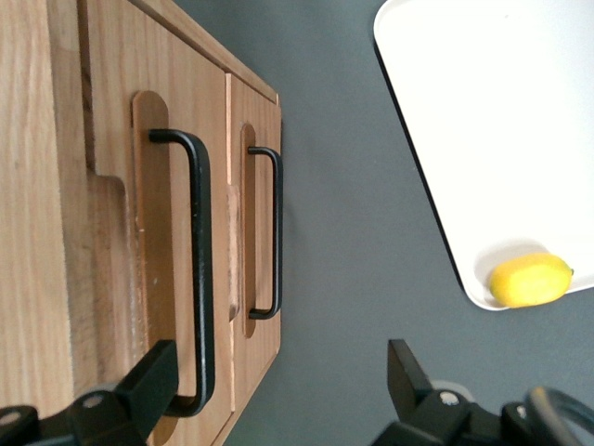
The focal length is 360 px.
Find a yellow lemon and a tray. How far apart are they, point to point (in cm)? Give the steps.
Yellow lemon: at (533, 279), depth ≈ 37.5 cm
Tray: at (489, 76), depth ≈ 39.9 cm
Difference across the image ≈ 22.7 cm
Depth difference = 39.9 − 37.5 = 2.4 cm
Straight-line distance = √(difference across the image² + depth difference²) = √(22.7² + 2.4²) = 22.8 cm
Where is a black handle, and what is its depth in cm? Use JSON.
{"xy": [184, 406], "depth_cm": 21.2}
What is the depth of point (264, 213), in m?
0.40
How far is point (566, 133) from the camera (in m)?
0.39
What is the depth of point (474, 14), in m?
0.40
